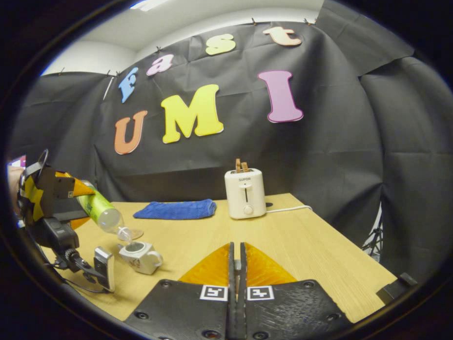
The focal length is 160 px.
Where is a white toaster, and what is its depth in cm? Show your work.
Position in the image: (243, 182)
Endpoints: (226, 195), (263, 191)
Apparent size = sqrt((263 - 226)**2 + (195 - 191)**2) = 37 px
Actual size ~ 12.1 cm
Depth = focal length * actual size / apparent size = 160 * 12.1 / 37 = 52.3 cm
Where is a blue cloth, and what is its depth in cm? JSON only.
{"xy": [197, 209], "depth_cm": 59.0}
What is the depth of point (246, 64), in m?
0.65
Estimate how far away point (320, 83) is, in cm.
55.0
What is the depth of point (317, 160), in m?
0.64
